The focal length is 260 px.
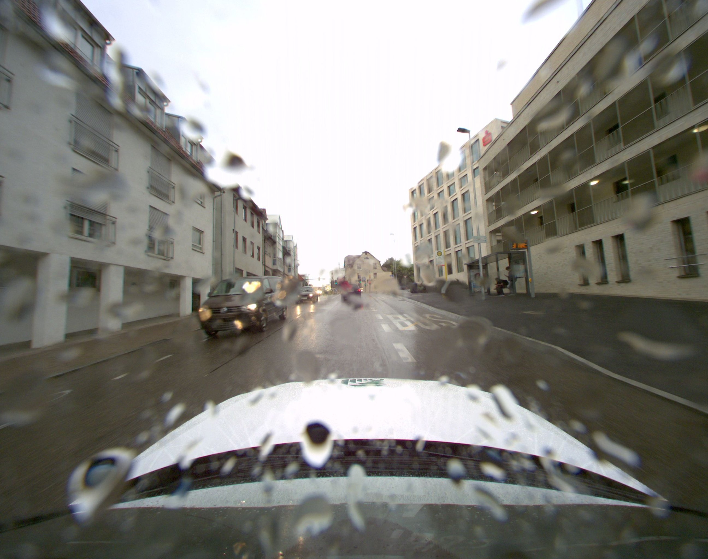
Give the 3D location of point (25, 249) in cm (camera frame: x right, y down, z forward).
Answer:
(-896, -77, 712)

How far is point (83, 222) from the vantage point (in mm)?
8769

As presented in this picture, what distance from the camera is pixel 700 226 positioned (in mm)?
9288

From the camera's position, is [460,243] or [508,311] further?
[460,243]

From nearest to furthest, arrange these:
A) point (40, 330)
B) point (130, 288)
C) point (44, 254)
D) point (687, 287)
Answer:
1. point (44, 254)
2. point (40, 330)
3. point (687, 287)
4. point (130, 288)

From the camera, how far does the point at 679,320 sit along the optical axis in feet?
22.9

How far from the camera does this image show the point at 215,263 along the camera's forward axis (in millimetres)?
18298

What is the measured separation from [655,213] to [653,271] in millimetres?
2286

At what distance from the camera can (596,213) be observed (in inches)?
586

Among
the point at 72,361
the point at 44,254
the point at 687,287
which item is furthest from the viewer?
the point at 687,287

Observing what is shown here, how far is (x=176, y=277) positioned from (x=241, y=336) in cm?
1034

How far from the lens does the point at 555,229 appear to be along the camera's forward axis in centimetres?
1579

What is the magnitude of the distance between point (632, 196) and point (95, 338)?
69.7 ft

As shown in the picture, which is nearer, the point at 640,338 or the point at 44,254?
the point at 640,338

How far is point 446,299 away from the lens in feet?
56.7

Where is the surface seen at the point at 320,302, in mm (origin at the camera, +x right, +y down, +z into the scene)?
(-2891, 1861, 19970)

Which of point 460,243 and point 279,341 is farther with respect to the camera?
point 460,243

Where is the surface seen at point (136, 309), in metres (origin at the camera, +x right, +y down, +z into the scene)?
(-10.54, 1.50, 12.58)

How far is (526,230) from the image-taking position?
68.1 ft

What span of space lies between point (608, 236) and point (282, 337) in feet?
50.5

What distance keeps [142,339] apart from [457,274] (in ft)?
121

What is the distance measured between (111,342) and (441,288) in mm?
27186

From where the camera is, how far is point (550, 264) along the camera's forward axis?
16.3m
